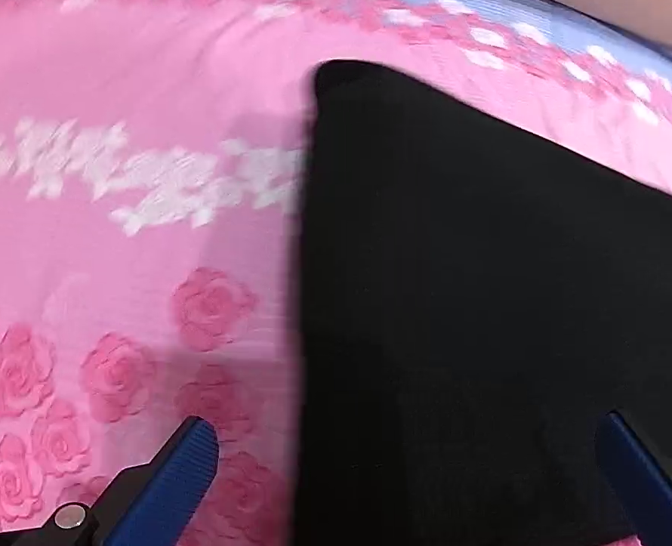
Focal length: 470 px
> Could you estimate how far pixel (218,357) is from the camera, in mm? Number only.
182
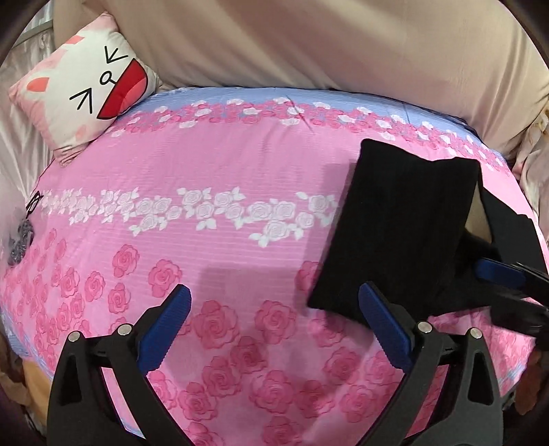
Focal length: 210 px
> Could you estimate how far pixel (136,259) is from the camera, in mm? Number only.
185
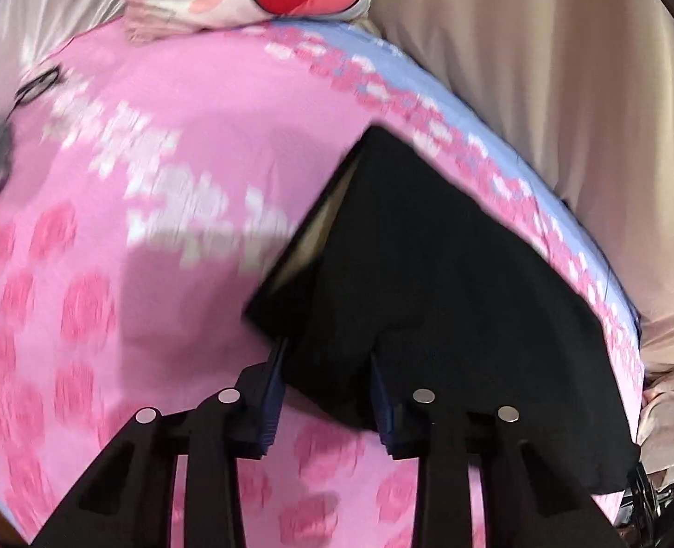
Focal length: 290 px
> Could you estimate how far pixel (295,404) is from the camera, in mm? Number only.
129
